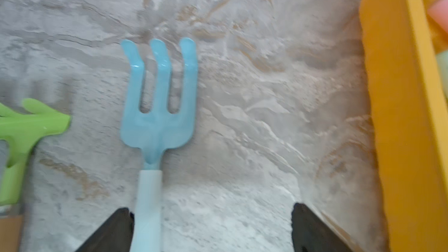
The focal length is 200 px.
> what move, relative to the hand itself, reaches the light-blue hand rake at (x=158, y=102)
4.7 cm to the left, 0.4 cm up and 9.9 cm forward.
